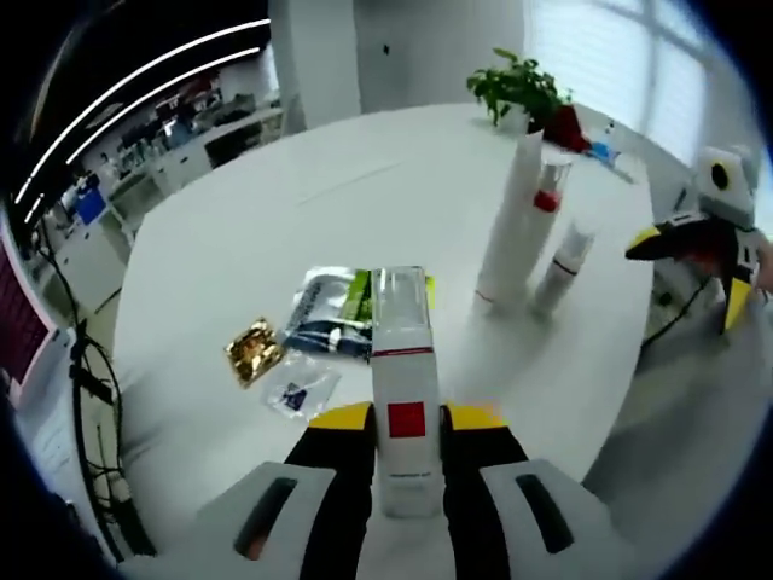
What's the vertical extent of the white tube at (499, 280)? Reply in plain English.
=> In this pose, the height of the white tube at (499, 280) is 18.4 cm.
